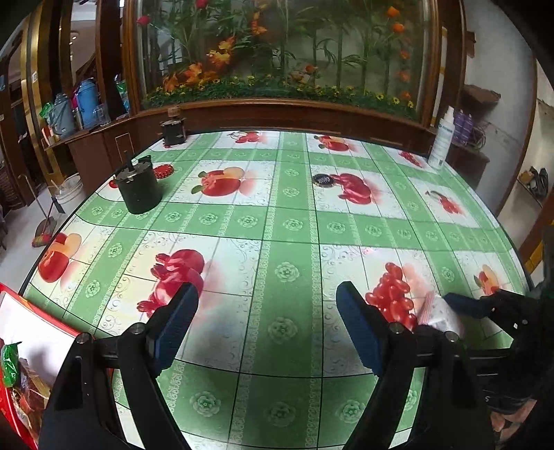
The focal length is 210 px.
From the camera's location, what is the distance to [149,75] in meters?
0.909

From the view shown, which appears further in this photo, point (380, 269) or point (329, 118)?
point (329, 118)

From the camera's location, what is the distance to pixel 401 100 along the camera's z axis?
2.988 ft

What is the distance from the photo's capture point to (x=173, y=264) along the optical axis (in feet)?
0.656

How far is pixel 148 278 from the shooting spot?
18.6 cm

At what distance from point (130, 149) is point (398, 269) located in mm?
1462

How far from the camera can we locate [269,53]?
33.55 inches

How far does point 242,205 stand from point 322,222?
0.334ft

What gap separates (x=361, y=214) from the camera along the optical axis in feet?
0.861

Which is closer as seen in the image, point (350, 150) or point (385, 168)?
point (385, 168)

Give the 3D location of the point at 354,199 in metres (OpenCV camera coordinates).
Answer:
(0.126, -0.039, 0.286)

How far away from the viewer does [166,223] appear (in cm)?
24.5

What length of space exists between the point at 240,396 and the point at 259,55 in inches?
49.76

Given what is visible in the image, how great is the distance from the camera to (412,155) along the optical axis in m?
0.451

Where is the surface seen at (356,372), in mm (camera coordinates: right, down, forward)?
(68, 110, 123)

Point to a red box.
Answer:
(33, 350)

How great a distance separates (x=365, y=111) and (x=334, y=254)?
1102mm

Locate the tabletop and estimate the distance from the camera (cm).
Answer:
(277, 222), 24.8 cm

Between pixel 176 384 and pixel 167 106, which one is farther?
pixel 167 106
